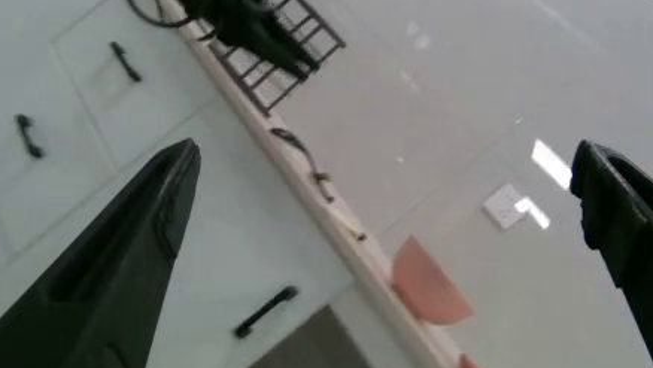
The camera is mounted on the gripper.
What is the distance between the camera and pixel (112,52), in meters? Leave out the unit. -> 0.939
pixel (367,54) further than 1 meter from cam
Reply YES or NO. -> YES.
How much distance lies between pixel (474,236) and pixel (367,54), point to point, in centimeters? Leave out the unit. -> 65.0
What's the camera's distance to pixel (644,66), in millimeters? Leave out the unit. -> 1209
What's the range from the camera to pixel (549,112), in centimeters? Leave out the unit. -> 124.6
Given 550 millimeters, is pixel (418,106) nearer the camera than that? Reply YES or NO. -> NO.
